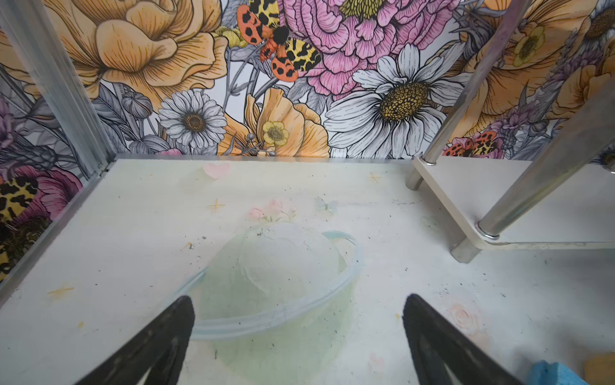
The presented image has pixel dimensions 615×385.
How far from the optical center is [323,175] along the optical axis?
46.2 centimetres

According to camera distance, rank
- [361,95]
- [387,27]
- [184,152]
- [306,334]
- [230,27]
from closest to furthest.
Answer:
1. [306,334]
2. [230,27]
3. [387,27]
4. [361,95]
5. [184,152]

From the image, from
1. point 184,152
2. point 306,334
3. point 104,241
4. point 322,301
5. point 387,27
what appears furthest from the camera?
point 184,152

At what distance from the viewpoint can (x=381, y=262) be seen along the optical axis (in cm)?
32.5

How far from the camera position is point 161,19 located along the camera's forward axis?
33.8 cm

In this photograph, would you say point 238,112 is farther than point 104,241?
Yes

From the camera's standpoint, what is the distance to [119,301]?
0.249 meters

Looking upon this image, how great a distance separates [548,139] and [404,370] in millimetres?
762

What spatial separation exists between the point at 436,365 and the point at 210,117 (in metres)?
0.474

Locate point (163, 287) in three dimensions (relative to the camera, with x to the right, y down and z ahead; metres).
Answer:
(-0.167, 0.117, 0.266)

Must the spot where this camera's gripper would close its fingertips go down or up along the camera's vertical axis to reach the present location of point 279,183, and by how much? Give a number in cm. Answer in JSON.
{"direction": "up", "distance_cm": 5.3}

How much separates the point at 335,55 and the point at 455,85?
0.281 m

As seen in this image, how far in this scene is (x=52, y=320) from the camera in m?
0.229

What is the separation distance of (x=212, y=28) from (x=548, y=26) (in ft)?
2.069

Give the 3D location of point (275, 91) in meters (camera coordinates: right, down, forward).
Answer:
(-0.049, -0.172, 0.428)

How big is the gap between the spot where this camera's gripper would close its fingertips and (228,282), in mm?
216

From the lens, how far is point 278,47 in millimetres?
381

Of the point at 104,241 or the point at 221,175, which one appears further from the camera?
the point at 221,175

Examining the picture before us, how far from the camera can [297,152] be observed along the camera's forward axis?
522 mm

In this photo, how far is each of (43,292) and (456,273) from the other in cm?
53.5

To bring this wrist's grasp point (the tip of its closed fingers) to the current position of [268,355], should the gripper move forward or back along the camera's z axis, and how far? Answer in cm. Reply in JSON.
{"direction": "forward", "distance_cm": 13.5}

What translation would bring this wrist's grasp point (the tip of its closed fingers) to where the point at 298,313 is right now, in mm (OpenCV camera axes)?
(-2, 94, 167)

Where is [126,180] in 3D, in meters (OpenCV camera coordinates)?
(-0.309, -0.008, 0.386)

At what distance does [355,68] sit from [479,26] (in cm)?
23.7

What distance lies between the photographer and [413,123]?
51.2cm

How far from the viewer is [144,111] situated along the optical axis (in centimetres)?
42.2

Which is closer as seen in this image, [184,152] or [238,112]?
[238,112]
